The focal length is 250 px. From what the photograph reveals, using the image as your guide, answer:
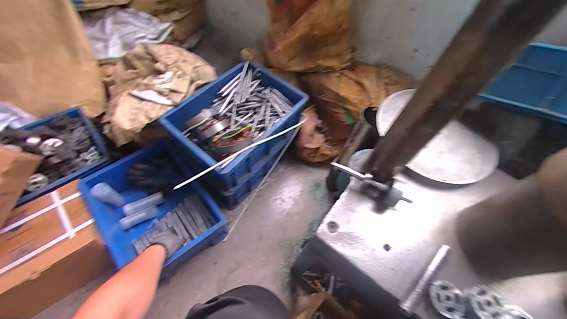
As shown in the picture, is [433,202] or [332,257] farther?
[332,257]

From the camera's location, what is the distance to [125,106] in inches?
29.10

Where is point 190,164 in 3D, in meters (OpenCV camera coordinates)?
(-0.340, 0.020, 0.897)

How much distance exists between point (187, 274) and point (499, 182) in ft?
2.867

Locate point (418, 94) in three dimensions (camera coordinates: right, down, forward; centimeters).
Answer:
(18.5, -8.8, 33.6)

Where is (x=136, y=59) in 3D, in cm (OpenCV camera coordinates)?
(-52.3, -35.4, 87.3)

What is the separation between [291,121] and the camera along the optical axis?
0.825 meters

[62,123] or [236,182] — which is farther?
[62,123]

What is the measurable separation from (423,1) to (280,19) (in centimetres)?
51.6

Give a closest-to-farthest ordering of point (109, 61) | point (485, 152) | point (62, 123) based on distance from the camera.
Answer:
point (485, 152) → point (62, 123) → point (109, 61)

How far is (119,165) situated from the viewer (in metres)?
0.832

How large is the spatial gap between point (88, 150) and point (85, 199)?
197 millimetres

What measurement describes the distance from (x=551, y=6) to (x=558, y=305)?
0.491 meters

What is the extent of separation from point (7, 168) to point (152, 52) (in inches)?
22.02

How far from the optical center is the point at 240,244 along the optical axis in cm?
83.1

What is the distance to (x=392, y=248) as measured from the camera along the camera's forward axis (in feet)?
1.456

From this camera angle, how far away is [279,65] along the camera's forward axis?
0.958 m

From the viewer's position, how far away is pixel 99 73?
3.646ft

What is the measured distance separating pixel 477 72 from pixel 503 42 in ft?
0.116

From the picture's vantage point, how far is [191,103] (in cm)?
81.4

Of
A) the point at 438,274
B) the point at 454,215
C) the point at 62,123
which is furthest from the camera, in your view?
the point at 62,123

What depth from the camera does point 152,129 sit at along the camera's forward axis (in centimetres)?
78.9

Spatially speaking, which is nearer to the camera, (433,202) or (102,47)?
(433,202)
